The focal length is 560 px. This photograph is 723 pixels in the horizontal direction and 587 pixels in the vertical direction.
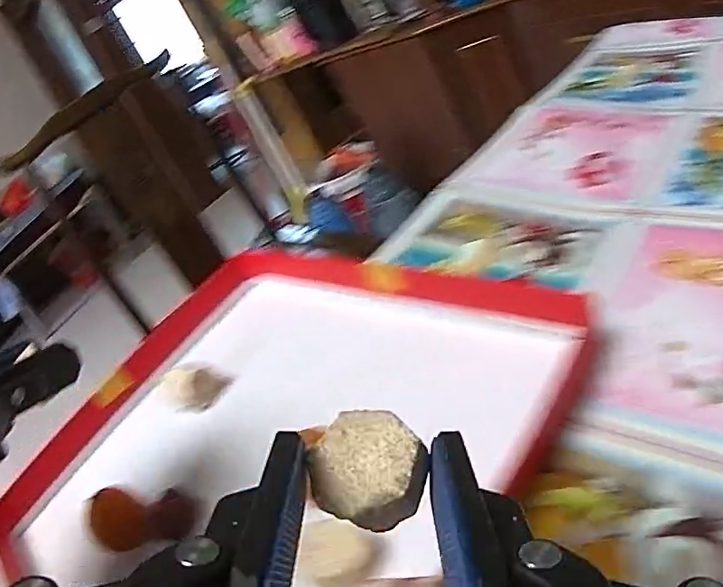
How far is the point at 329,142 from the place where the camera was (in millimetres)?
2184

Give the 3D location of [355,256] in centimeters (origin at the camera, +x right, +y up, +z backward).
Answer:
(-1.1, 6.6, -99.5)

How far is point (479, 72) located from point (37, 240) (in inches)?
122.31

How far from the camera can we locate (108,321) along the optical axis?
2.92m

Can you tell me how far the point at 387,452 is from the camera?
0.11 m

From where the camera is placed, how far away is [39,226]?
326.7 cm

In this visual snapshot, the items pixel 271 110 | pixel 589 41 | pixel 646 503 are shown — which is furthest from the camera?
pixel 271 110

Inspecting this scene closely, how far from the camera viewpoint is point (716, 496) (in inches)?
6.08

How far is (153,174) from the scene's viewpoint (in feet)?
3.63

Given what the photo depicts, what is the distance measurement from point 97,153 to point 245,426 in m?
0.98

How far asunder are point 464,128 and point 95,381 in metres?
1.98

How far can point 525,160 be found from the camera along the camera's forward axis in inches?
15.54

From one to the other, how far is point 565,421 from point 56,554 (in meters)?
0.28

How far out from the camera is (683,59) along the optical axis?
0.43 meters

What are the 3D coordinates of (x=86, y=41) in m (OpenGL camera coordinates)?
(-1.805, 1.668, -3.065)

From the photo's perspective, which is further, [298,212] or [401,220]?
[298,212]

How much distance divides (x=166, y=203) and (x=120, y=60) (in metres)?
2.75

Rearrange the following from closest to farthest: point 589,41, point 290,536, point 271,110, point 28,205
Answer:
1. point 290,536
2. point 589,41
3. point 271,110
4. point 28,205

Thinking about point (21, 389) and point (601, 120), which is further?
point (601, 120)

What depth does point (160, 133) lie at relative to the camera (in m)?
3.49

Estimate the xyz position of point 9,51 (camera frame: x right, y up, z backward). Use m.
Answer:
(-3.125, 2.179, -3.880)

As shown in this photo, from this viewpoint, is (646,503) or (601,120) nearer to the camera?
(646,503)

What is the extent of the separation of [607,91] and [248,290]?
352 mm
